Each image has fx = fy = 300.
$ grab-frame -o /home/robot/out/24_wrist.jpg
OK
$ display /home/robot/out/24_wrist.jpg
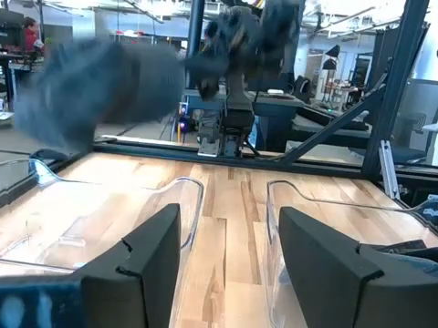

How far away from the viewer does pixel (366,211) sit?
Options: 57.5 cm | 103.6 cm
57.5 cm
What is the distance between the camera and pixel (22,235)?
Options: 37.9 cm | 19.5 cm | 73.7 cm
37.9 cm
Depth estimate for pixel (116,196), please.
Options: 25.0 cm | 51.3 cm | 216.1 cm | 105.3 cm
51.3 cm
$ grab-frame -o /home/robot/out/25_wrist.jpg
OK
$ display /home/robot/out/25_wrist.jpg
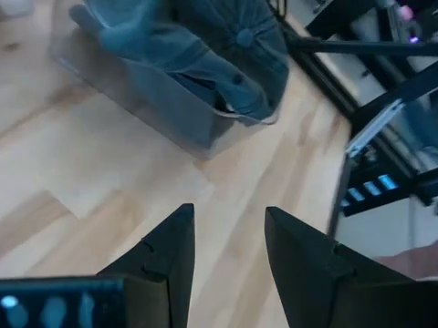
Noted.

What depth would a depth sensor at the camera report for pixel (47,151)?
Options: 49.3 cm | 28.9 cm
28.9 cm
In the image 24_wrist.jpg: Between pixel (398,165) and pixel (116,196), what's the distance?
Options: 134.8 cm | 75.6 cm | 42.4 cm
75.6 cm
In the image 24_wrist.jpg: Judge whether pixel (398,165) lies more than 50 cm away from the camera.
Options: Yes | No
Yes
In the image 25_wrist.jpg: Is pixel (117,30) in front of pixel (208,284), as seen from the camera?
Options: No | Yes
Yes
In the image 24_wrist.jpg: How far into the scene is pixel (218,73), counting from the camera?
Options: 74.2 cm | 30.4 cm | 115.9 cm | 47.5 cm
47.5 cm
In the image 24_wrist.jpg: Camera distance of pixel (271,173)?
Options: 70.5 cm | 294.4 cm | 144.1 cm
70.5 cm
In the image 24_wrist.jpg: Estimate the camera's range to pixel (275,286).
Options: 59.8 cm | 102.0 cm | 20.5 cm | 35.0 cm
35.0 cm
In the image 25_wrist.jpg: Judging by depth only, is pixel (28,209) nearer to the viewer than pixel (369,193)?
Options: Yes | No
Yes
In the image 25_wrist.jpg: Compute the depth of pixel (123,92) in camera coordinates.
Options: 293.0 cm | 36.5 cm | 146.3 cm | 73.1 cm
36.5 cm
